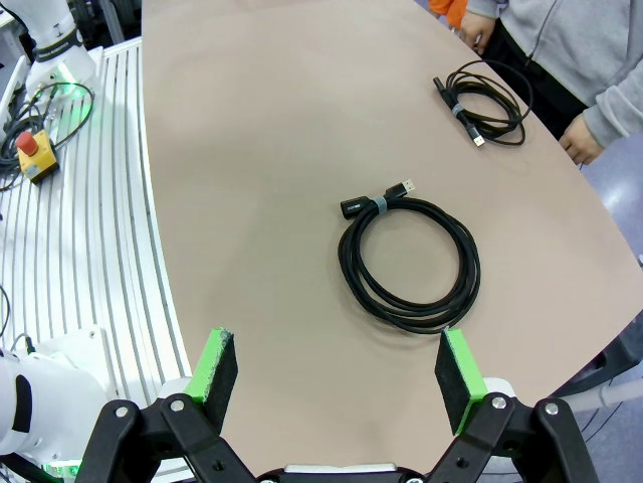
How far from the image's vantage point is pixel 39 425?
26.5 cm

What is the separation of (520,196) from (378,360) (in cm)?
28.9

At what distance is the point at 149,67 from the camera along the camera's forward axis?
521mm

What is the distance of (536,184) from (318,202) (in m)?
0.304

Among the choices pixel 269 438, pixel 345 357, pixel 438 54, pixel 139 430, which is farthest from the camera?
pixel 438 54

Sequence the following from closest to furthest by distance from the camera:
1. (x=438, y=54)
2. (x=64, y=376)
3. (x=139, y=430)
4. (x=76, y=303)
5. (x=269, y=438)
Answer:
(x=139, y=430) → (x=269, y=438) → (x=64, y=376) → (x=76, y=303) → (x=438, y=54)

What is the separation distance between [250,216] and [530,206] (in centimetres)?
35.2

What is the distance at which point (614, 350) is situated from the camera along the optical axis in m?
0.847

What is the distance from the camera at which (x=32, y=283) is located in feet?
1.601

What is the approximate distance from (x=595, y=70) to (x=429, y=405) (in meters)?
0.673

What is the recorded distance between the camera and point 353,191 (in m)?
0.416

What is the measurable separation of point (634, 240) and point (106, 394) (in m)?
2.291

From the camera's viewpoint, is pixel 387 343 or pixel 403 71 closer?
pixel 387 343

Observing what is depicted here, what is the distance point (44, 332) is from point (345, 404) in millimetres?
485

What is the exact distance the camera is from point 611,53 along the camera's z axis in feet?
1.497

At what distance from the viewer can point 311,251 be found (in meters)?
0.379

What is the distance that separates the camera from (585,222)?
1.383 feet

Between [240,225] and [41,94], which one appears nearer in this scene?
[240,225]

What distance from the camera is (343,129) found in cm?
46.1

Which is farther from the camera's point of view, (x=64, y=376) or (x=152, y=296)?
(x=152, y=296)

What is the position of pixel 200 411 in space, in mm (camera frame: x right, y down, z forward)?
(-34, 45, 91)

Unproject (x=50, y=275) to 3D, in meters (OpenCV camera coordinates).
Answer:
(-0.462, 0.043, 0.497)

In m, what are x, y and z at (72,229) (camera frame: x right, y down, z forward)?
(-0.440, -0.034, 0.537)
